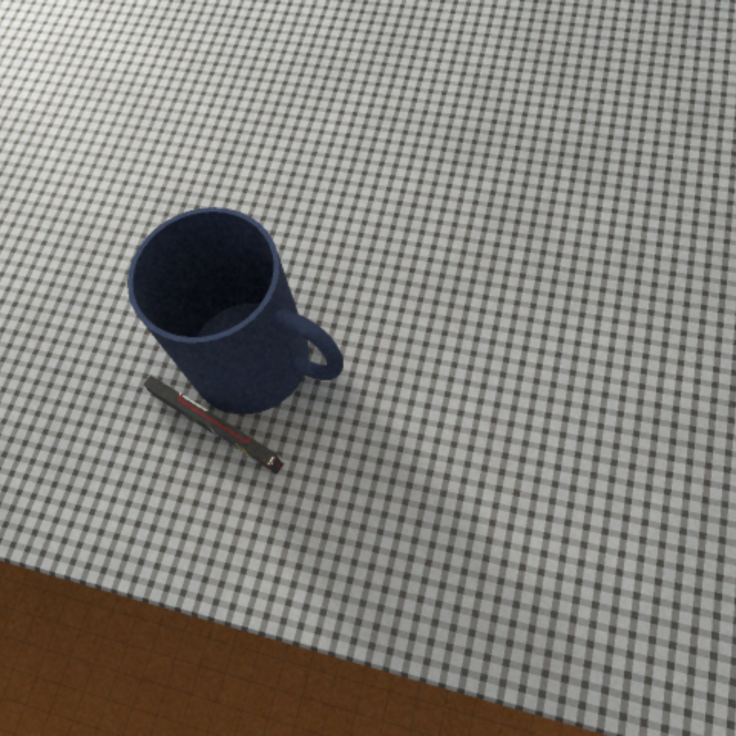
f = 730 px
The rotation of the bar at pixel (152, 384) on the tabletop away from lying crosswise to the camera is 32°.
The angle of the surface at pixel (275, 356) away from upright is 0°.
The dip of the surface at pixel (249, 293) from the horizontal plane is 90°.
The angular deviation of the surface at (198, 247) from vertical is 0°.
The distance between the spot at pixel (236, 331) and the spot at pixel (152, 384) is 0.12 metres.
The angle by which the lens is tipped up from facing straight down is 23°.
